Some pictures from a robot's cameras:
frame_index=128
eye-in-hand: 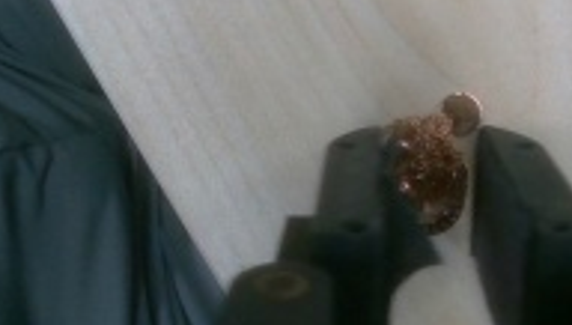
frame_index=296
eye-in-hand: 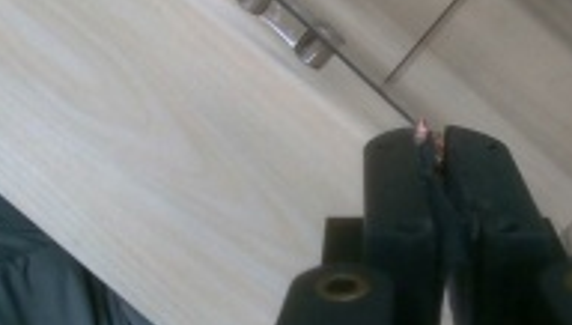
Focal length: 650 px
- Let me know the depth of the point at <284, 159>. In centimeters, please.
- 24.1 centimeters
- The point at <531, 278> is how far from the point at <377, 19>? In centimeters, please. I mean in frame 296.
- 16.6 centimeters
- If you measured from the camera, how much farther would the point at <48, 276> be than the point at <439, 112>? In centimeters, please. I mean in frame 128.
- 8.3 centimeters
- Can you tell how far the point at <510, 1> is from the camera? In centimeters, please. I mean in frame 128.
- 10.0 centimeters
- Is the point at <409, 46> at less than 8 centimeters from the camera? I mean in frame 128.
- no
